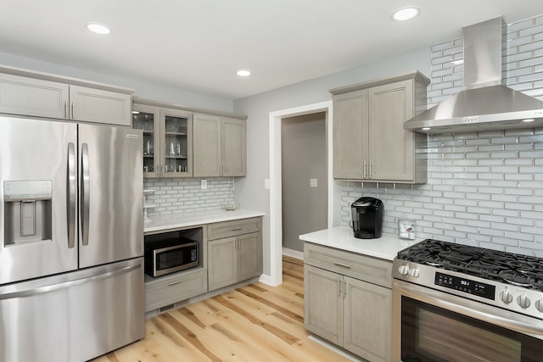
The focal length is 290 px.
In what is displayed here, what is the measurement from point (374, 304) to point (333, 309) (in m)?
0.41

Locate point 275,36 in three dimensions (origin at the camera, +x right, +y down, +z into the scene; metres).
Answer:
(0.03, -1.14, 2.30)

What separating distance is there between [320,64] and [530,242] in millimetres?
2245

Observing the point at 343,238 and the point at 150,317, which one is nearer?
the point at 343,238

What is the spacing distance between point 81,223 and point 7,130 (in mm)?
798

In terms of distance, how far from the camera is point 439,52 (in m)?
2.44

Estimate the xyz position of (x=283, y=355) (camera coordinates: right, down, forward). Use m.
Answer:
(0.10, 1.46, 2.45)

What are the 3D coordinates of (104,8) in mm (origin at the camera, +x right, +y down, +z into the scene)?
(-1065, -1106, 1872)

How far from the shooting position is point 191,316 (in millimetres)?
3121

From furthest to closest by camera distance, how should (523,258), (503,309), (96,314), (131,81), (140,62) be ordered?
(131,81)
(140,62)
(96,314)
(523,258)
(503,309)

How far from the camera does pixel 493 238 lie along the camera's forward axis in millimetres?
2195

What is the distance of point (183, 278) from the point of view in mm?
3270

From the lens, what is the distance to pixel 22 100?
7.49ft

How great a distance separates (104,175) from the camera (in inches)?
94.6

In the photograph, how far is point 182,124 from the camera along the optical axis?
3621 mm

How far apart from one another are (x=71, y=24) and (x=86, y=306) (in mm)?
2113

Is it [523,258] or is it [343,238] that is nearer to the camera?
[523,258]

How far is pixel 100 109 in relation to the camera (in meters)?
2.66

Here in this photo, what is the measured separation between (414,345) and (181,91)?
143 inches

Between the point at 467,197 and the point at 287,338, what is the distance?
77.5 inches

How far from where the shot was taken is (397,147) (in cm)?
241

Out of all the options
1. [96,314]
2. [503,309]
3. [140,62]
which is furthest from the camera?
[140,62]

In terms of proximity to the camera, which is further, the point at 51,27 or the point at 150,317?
the point at 150,317
